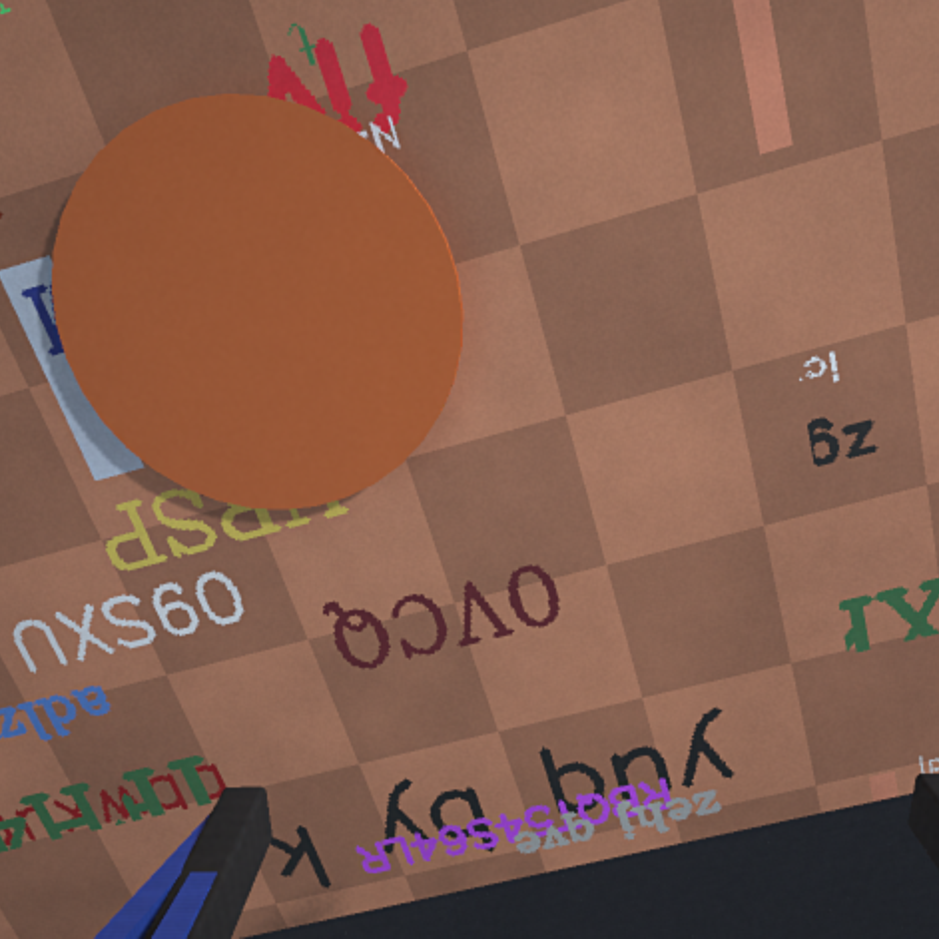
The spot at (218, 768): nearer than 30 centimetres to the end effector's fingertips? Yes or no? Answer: yes
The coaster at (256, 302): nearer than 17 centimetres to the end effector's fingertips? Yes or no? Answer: yes
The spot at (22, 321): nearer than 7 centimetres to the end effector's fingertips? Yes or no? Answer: no
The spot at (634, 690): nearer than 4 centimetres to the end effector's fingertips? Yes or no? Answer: no
